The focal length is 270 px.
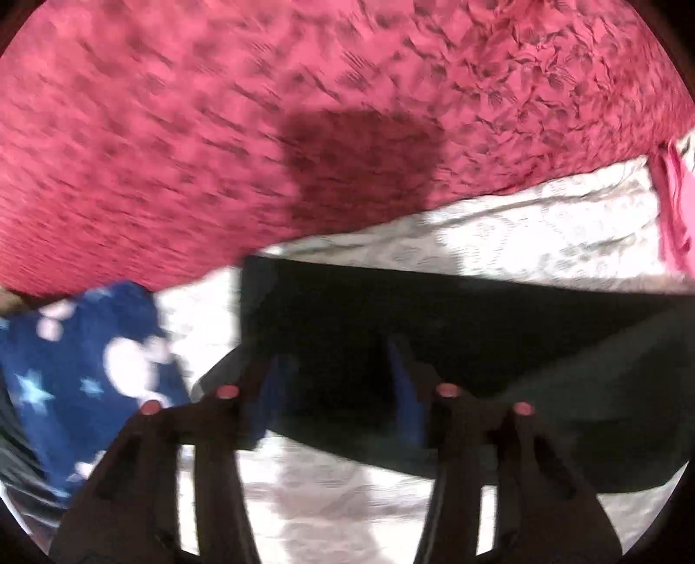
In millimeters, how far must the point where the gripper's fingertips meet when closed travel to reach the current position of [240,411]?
65

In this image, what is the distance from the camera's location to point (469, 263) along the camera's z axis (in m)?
0.175

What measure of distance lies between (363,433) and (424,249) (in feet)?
0.435

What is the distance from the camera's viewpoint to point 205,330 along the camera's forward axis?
0.778 ft

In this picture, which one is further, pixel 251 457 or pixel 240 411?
pixel 251 457

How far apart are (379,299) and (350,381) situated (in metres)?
0.057

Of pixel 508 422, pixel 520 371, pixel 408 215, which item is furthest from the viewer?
pixel 408 215

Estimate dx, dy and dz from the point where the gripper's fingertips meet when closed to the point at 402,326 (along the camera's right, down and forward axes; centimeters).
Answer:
(4.0, -0.5, 3.3)

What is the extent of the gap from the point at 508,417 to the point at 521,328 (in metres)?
0.102

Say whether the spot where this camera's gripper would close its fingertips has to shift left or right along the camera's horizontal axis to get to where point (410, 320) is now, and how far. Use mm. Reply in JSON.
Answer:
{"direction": "right", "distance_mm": 45}

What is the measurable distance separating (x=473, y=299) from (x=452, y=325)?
22 mm

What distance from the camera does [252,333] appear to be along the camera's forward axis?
192 millimetres

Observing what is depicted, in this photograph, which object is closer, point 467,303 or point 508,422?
point 508,422

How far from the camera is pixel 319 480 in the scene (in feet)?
0.672

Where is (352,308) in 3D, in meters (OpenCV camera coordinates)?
(0.009, 0.019, 0.175)

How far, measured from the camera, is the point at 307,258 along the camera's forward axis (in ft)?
0.665

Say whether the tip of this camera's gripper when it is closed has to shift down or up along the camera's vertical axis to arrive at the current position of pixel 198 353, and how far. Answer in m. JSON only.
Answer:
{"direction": "down", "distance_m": 0.043}

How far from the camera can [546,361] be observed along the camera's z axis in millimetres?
131

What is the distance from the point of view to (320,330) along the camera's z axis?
176 millimetres

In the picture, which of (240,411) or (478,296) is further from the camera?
(478,296)

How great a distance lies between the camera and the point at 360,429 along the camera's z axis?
0.513 ft

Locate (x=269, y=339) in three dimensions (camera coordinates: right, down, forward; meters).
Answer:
(-0.051, 0.044, 0.186)

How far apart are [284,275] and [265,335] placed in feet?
0.153

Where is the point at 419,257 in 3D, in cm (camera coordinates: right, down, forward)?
(5.6, -1.5, 18.1)

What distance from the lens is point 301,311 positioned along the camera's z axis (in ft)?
0.604

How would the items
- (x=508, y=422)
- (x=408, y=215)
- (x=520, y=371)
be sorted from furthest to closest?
1. (x=408, y=215)
2. (x=520, y=371)
3. (x=508, y=422)
